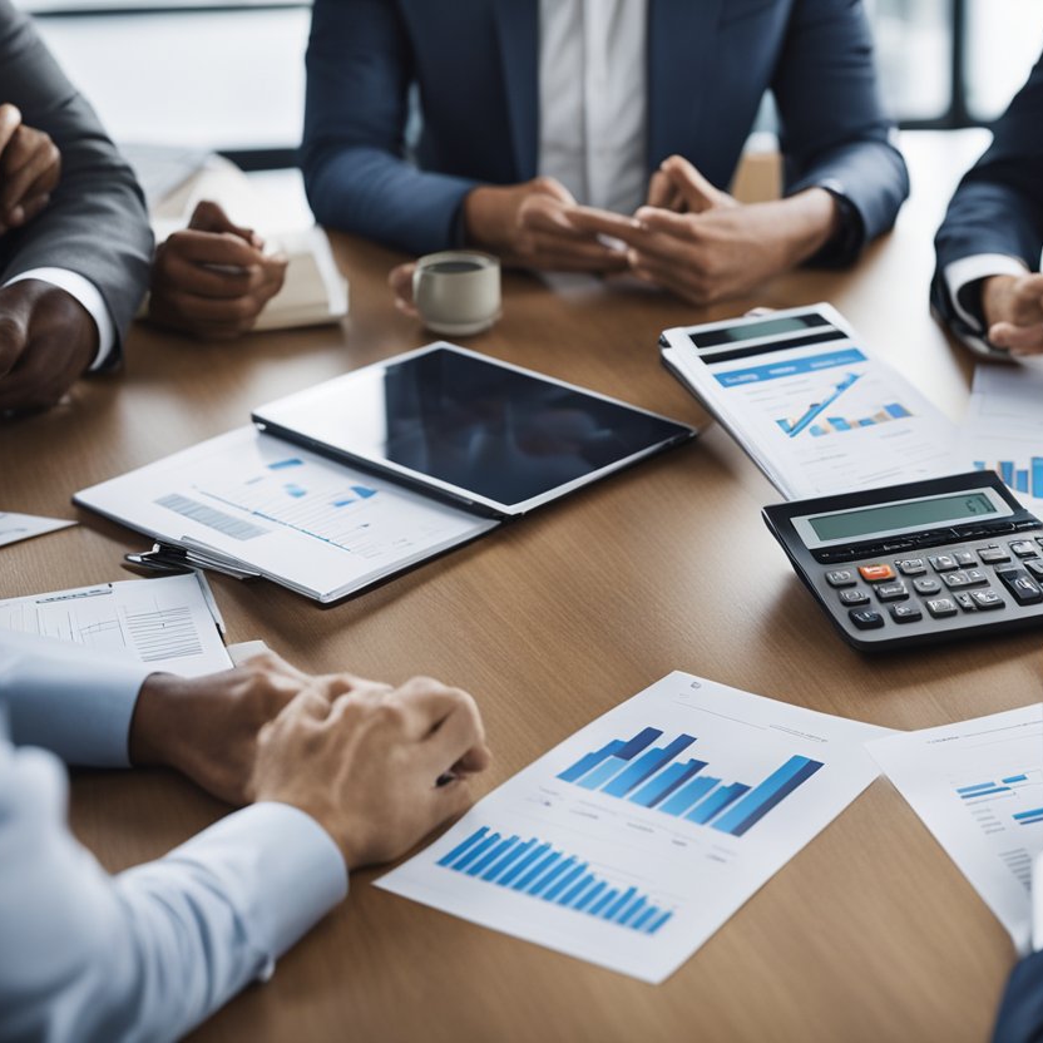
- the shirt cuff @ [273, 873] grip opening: 0.065m
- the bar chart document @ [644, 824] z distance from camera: 1.089m
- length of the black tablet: 0.288m
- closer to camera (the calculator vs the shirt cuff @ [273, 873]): The shirt cuff
